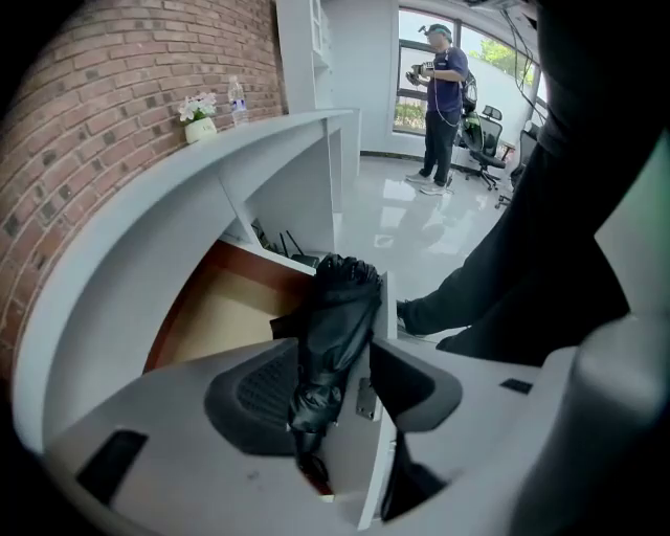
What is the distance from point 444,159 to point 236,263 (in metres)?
2.29

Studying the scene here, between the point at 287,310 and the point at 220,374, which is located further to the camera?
the point at 287,310

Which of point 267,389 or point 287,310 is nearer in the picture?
point 267,389

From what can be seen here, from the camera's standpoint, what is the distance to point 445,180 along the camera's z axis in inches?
66.75

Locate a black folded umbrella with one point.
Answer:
(333, 335)

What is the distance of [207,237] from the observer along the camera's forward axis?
0.11 metres

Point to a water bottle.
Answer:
(239, 97)

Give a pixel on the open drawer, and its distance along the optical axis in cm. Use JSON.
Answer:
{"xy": [220, 314], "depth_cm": 19.5}

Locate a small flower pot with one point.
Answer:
(199, 117)

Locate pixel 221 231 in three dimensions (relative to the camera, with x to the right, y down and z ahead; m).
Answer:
(-0.111, -0.031, 0.127)

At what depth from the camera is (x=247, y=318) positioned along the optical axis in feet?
0.68

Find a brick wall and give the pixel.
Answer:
(115, 115)

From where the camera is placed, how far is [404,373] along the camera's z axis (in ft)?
0.23

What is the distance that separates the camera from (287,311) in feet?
0.74

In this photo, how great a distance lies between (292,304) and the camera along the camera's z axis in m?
0.23

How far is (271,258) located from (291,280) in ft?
0.14

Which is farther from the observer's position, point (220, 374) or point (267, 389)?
point (267, 389)

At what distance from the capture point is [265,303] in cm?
22.3

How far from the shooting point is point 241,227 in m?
0.16

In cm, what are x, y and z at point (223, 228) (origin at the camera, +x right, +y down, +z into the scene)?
(-11.0, -3.4, 12.9)

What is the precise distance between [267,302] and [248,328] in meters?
0.05

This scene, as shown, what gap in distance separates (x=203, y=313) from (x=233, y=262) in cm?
9.4
